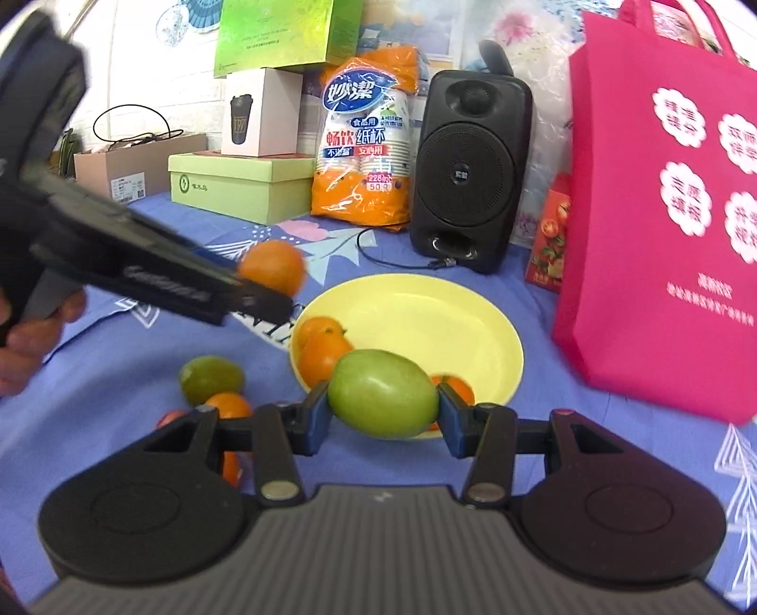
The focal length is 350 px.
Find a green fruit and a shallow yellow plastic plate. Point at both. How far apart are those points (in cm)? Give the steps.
Green fruit: at (379, 391), depth ≈ 11.8 cm
Shallow yellow plastic plate: at (445, 327), depth ≈ 31.3 cm
Difference across the image ≈ 5.9 cm
Depth difference = 31.3 − 11.8 = 19.5 cm
Straight-line distance = √(difference across the image² + depth difference²) = √(5.9² + 19.5²) = 20.4 cm
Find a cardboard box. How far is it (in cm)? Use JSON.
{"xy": [124, 176], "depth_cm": 53.0}
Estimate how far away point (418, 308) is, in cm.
33.3
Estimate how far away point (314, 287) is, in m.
0.353
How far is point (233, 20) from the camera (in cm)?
43.2
